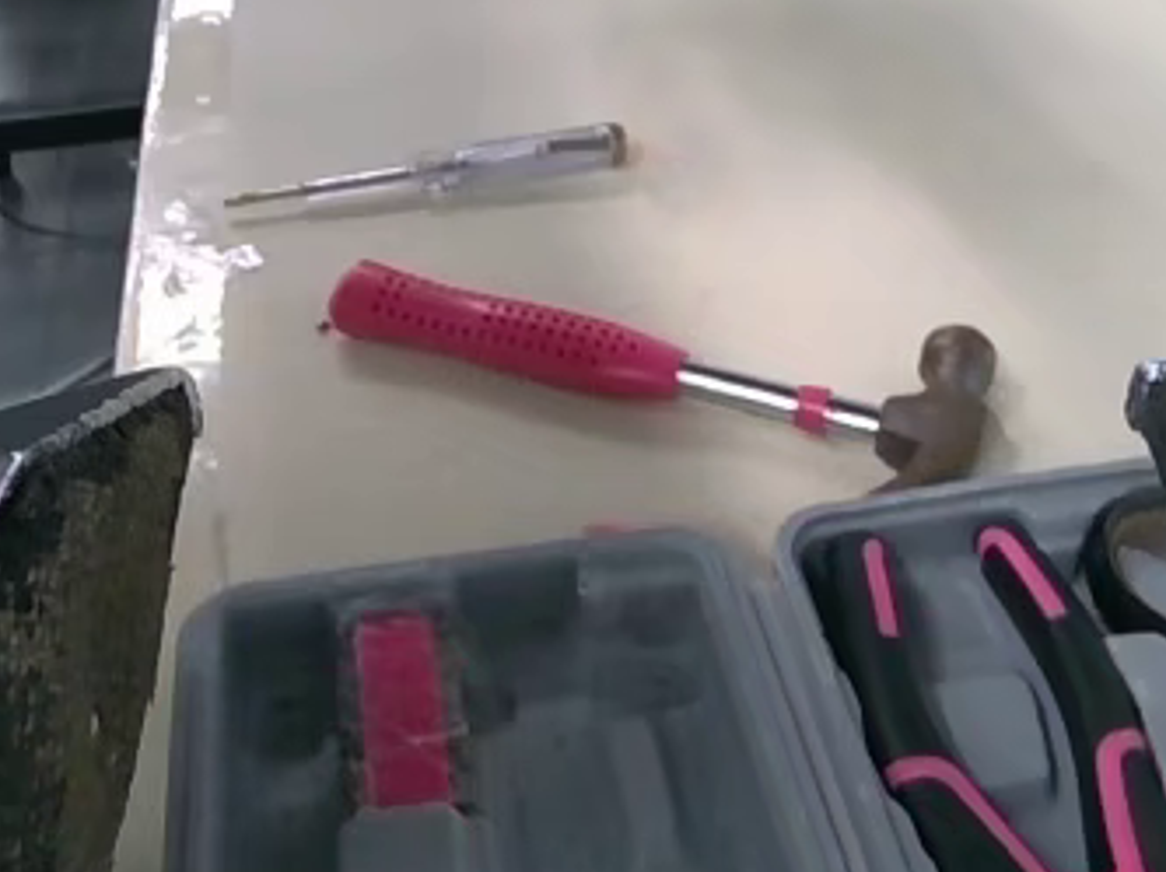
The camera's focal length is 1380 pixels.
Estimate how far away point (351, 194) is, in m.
0.446
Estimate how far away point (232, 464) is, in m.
0.353
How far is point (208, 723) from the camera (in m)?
0.270
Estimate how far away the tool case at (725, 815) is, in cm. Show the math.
True size ≈ 16.7 cm
Endpoints: (169, 815), (1076, 815)
Size in the image = 1076 - 169 = 907 px
Depth = focal length × true size / size in the image = 1380 × 16.7 / 907 = 25.4 cm
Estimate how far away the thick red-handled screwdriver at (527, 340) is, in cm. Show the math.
True size ≈ 15.2 cm
Endpoints: (333, 292), (877, 426)
Size in the image = √((877 - 333)² + (426 - 292)²) = 560 px
Depth = focal length × true size / size in the image = 1380 × 15.2 / 560 = 37.5 cm
